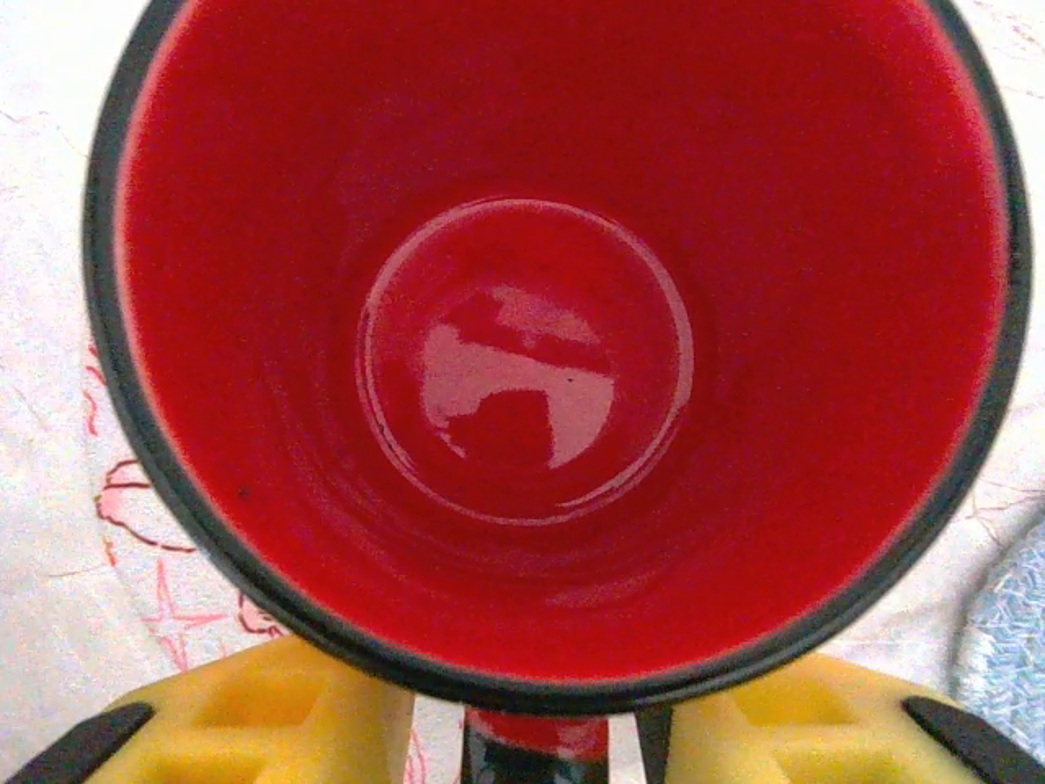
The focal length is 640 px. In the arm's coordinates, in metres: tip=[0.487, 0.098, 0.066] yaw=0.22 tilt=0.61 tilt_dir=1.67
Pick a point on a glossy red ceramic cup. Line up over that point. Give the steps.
Glossy red ceramic cup: pixel (523, 376)
Going straight down, the gripper lands at: (525, 636)
Offset right in the picture ~ 0.003 m
Offset up in the picture ~ 0.045 m
Picture right, in the arm's axes = (cos(yaw), sin(yaw)) = (cos(0.22), sin(0.22)) = (0.976, 0.218)
Picture up, in the arm's axes = (-sin(yaw), cos(yaw)) = (-0.218, 0.976)
Move = offset right * picture right + offset up * picture up = 0.003 * (0.976, 0.218) + 0.045 * (-0.218, 0.976) = (-0.007, 0.045) m
Target = tip + move = (0.487, 0.098) + (-0.007, 0.045) = (0.480, 0.143) m
Length of the move = sqrt((-0.007)**2 + 0.045**2) = 0.046 m
Already lined up (within 0.02 m)? 0.046 >= 0.02, so no
